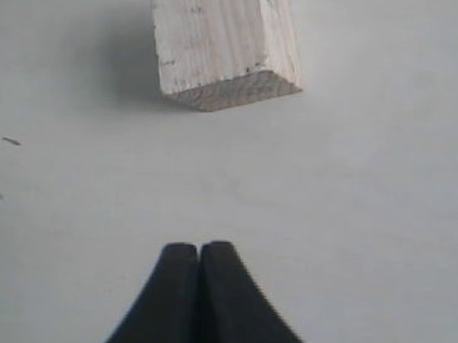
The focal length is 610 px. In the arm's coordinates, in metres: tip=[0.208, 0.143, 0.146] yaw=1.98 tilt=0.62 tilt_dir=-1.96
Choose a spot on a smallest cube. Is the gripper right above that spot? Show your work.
Smallest cube: at (225, 36)
Spot straight below the gripper: (355, 223)
Offset right in the picture ≈ -0.046 m
Offset up in the picture ≈ 0.078 m
Picture right, in the arm's axes = (cos(yaw), sin(yaw)) = (cos(1.98), sin(1.98)) = (-0.398, 0.917)
Picture up, in the arm's axes = (-sin(yaw), cos(yaw)) = (-0.917, -0.398)
Move = offset right * picture right + offset up * picture up = -0.046 * (-0.398, 0.917) + 0.078 * (-0.917, -0.398) = (-0.053, -0.073) m
New position = tip + move = (0.208, 0.143) + (-0.053, -0.073) = (0.155, 0.070) m
Length of the move = sqrt((-0.053)^2 + (-0.073)^2) = 0.090 m
Lined up (within 0.02 m)? 0.090 >= 0.02, so no
